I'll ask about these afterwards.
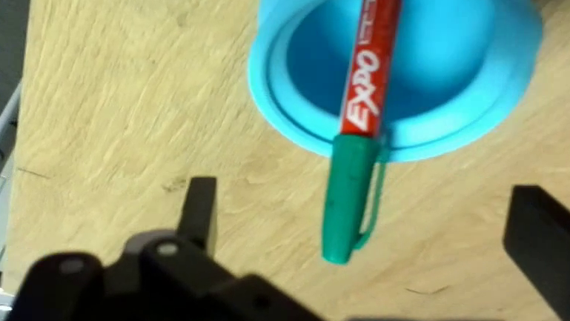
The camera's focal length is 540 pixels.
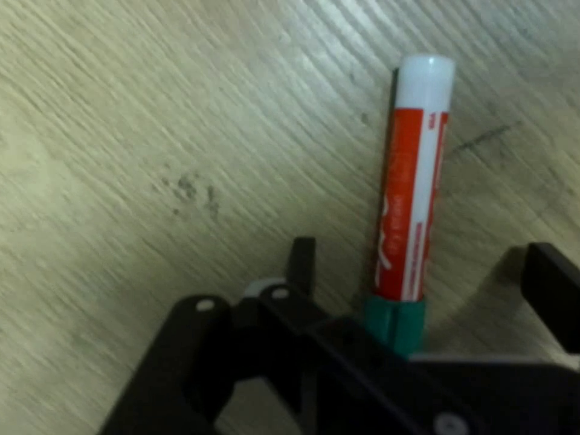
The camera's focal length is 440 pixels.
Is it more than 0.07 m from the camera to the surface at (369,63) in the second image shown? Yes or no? Yes
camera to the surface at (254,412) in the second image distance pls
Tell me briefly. About 0.174 m.
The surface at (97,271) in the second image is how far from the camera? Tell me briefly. Around 0.170 m.
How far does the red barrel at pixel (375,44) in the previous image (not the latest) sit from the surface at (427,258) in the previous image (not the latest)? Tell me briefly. Estimated: 0.265 m.
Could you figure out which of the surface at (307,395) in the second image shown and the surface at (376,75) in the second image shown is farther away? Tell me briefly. the surface at (376,75) in the second image shown
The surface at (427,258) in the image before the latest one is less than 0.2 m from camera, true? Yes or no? No
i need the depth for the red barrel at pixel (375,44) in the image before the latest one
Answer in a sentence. It's roughly 0.204 m from the lens.
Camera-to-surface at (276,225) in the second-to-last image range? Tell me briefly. 0.423 m from the camera.
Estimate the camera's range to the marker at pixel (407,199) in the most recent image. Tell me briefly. Roughly 0.147 m from the viewpoint.
